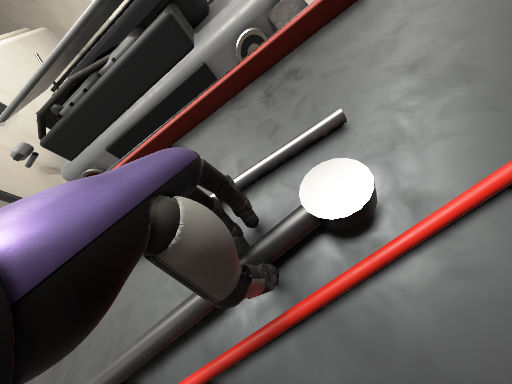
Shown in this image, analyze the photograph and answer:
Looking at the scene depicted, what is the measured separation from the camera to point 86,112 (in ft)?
6.138

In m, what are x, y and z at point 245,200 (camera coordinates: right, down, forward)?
(-0.016, 0.013, 0.299)

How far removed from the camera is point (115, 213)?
3.58 inches

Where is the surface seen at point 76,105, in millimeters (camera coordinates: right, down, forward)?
(-1686, -812, 1829)

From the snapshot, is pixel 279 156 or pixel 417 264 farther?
pixel 279 156

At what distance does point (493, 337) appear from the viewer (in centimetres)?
15.2

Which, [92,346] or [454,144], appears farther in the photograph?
[92,346]

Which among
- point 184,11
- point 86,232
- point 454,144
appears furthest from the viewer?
point 184,11

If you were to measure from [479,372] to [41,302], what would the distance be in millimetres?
272

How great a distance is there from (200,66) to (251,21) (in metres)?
0.553

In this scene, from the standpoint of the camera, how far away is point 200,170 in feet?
0.625

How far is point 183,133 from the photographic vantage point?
2.204 ft

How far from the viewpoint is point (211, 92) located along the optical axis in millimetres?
598

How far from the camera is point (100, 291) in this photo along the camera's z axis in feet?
0.257

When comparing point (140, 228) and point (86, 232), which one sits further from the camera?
point (140, 228)

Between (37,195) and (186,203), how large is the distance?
0.218ft

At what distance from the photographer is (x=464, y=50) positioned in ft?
0.935

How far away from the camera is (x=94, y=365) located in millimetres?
361

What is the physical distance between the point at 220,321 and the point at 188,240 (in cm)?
21.6

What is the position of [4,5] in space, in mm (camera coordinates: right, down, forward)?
(-4897, -3632, 3792)

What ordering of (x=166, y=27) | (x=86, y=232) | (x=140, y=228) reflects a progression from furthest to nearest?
1. (x=166, y=27)
2. (x=140, y=228)
3. (x=86, y=232)

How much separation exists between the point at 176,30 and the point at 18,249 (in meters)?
2.113

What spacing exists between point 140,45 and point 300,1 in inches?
51.63
